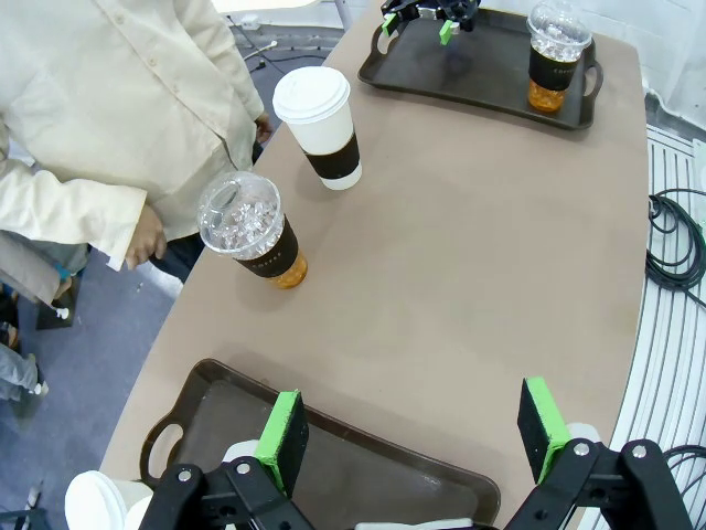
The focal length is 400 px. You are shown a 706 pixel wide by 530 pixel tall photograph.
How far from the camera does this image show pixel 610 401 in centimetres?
37.2

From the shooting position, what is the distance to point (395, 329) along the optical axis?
46.4cm

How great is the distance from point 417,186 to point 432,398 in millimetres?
281

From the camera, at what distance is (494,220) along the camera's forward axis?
0.492 meters

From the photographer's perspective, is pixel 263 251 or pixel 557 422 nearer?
pixel 557 422

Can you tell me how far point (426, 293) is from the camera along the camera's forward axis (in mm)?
473

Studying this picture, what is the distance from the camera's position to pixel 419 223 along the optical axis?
20.17 inches

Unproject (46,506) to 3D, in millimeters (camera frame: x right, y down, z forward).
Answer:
(-1502, 1157, 1288)

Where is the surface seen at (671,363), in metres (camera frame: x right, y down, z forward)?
(0.512, 0.149, 0.482)

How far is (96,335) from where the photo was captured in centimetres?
160.6

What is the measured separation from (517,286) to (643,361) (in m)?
0.291

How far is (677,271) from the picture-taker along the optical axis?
53.7 centimetres

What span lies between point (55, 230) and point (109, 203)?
0.095 metres

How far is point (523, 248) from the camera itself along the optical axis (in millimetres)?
468

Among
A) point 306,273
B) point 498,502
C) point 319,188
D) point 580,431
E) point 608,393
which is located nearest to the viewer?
point 580,431

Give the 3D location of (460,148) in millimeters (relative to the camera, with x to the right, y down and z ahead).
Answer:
(157, -177, 547)

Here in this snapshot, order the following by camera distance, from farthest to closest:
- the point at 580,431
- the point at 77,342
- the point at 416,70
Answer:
the point at 77,342 > the point at 416,70 > the point at 580,431

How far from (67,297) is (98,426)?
0.737m

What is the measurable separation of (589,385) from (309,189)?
0.455 meters

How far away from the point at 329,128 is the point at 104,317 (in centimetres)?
170.0

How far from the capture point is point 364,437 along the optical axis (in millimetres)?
404

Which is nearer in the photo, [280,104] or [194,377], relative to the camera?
[280,104]

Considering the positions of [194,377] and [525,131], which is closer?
[194,377]
